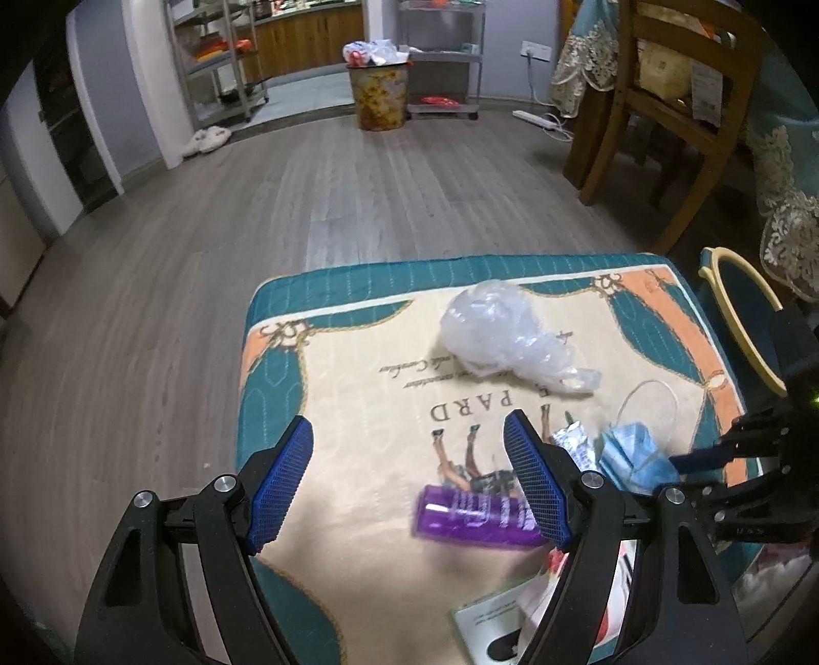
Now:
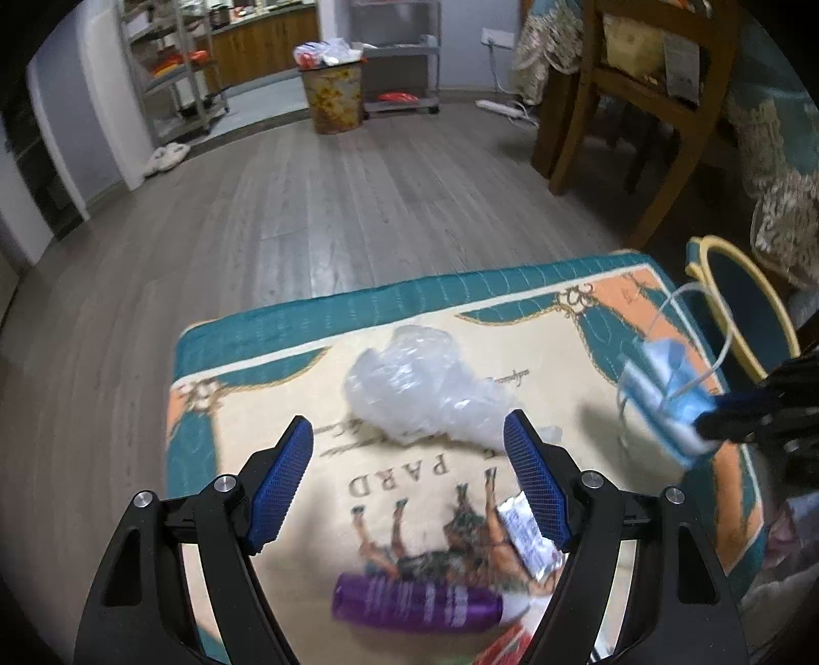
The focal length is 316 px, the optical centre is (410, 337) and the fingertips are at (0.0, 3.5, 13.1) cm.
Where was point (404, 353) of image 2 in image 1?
[491, 296]
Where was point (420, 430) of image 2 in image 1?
[496, 364]
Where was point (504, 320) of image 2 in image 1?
[552, 294]
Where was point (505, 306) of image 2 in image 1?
[553, 282]
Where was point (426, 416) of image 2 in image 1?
[503, 350]
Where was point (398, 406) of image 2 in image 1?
[483, 339]
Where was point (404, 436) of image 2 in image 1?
[481, 370]
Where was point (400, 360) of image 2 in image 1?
[489, 301]
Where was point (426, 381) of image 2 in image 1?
[508, 318]
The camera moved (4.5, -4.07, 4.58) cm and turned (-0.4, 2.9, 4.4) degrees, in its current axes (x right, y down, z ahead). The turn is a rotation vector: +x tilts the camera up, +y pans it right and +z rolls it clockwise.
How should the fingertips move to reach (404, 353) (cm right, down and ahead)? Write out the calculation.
Match in image 1: (491, 296)
Lens distortion: small
Corrected for the turn = (491, 296) rotated by (0.4, -2.9, -4.4) degrees = (471, 289)
Shift in x = 471 - 404 = 67 px
Pixels from centre = 471 - 410 = 61 px
Depth = (focal length * move right - pixels from centre * move ahead) / shift = (316 * 4.5 - 61 * 4.58) / 67 = (1422 - 279.38) / 67 = 1142.62 / 67 = 17.1 cm
Right of the camera = (x - centre x) * depth / focal length = (404 - 410) * 17.1 / 316 = -0.3 cm
Down from the camera = (y - centre y) * depth / focal length = (353 - 337) * 17.1 / 316 = 0.9 cm
From the fingertips = (right, down, depth) - fingertips = (-0.3, 0.9, 17.1) - (0.0, 3.5, 13.1) = (-0.3, -2.6, 4.0) cm
If I closed now, would that point be between the fingertips? no
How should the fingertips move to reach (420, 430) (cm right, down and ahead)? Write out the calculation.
Match in image 1: (496, 364)
Lens distortion: small
Corrected for the turn = (496, 364) rotated by (0.4, -2.9, -4.4) degrees = (481, 355)
Shift in y = 355 - 430 = -75 px
Pixels from centre = 355 - 337 = 18 px
Depth = (focal length * move down - pixels from centre * move ahead) / shift = (316 * (-4.07) - 18 * 4.58) / (-75) = (-1286.12 - 82.44) / (-75) = -1368.56 / (-75) = 18.2 cm
Right of the camera ≈ 0.6 cm
Down from the camera ≈ 5.6 cm
From the fingertips = (right, down, depth) - fingertips = (0.6, 5.6, 18.2) - (0.0, 3.5, 13.1) = (0.6, 2.1, 5.1) cm
If I closed now, would that point be between the fingertips? no
